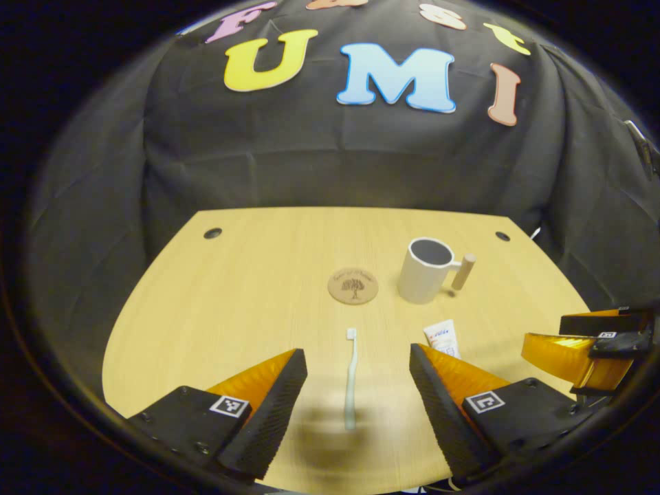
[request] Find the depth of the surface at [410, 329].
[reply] Close to 0.340 m.
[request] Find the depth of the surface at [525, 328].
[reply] Close to 0.292 m.
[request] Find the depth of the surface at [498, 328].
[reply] Close to 0.308 m.
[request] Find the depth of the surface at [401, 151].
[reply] Close to 0.566 m.
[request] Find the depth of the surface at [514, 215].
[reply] Close to 0.633 m.
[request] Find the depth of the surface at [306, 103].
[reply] Close to 0.472 m.
